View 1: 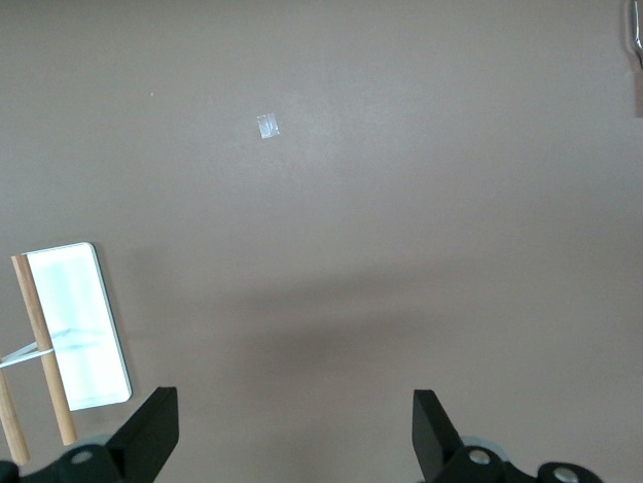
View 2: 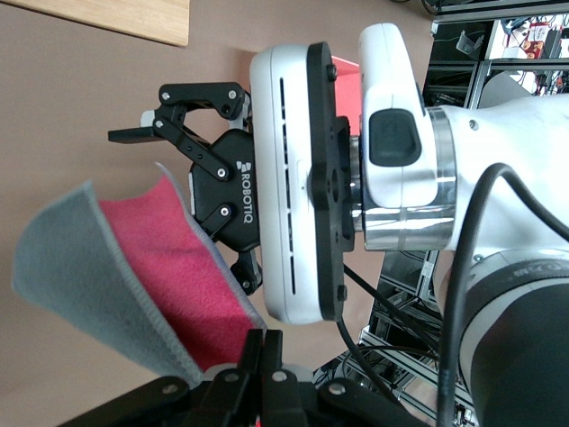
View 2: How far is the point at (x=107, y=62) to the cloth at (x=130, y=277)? 43.6 centimetres
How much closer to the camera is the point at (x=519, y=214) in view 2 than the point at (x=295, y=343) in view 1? 37.9 centimetres
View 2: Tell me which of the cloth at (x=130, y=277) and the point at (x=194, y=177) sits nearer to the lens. the cloth at (x=130, y=277)
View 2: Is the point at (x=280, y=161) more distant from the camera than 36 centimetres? no
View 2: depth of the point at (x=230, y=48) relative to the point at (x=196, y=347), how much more 45.2 centimetres
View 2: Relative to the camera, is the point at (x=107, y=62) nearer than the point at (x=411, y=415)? no
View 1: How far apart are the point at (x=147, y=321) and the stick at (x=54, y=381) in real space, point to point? 13.7 centimetres
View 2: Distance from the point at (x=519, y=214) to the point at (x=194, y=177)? 20.0 centimetres
